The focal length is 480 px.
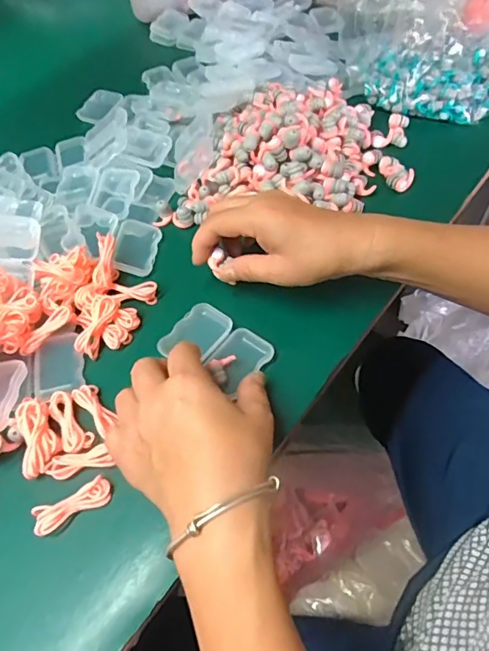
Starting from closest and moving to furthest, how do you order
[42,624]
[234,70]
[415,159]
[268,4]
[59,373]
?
1. [42,624]
2. [59,373]
3. [415,159]
4. [234,70]
5. [268,4]

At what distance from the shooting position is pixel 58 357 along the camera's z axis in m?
0.372

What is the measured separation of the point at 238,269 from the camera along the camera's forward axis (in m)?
0.364

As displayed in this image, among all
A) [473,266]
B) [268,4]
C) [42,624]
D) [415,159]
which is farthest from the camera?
[268,4]

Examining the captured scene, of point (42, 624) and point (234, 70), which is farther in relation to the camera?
point (234, 70)

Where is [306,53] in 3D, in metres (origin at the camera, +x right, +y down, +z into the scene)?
(0.075, -0.328, 0.581)

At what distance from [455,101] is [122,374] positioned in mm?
435

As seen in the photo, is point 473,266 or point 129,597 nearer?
point 129,597

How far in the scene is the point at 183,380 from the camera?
0.895 ft

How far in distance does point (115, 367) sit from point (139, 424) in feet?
0.356

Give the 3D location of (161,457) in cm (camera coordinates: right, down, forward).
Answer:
(-4.5, 7.1, 26.1)

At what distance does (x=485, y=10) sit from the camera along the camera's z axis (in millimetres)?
583

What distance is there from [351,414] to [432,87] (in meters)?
0.426

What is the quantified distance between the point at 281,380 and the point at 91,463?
142 mm

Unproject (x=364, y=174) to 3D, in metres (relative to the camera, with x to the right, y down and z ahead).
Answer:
(0.118, -0.148, 0.473)

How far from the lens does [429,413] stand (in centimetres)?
55.1

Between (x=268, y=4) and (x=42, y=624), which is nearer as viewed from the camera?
(x=42, y=624)

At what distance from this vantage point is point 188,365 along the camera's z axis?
28.6 cm

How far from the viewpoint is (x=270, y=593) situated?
22.4 cm

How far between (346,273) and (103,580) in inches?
9.80

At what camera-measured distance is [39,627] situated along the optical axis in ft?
0.900

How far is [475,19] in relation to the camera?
0.581 m

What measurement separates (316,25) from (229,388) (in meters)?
0.553
